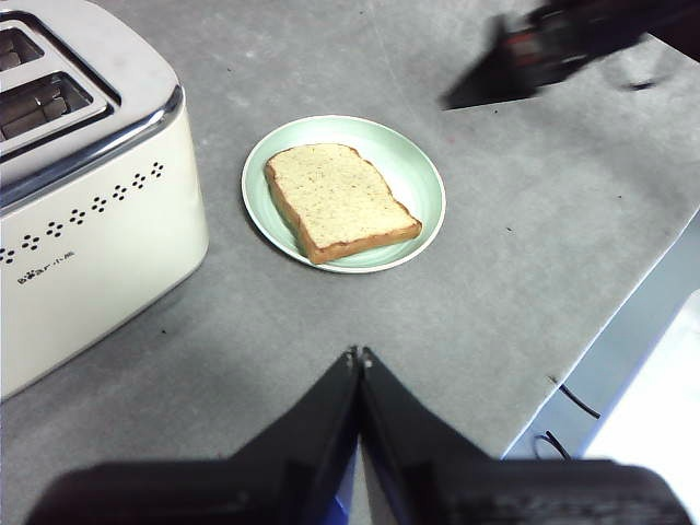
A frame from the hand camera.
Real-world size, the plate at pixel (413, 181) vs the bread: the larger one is the plate.
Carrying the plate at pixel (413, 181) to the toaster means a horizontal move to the left in the frame.
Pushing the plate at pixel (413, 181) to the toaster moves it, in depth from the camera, closer
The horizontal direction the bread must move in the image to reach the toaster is left.
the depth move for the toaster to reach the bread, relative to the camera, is farther
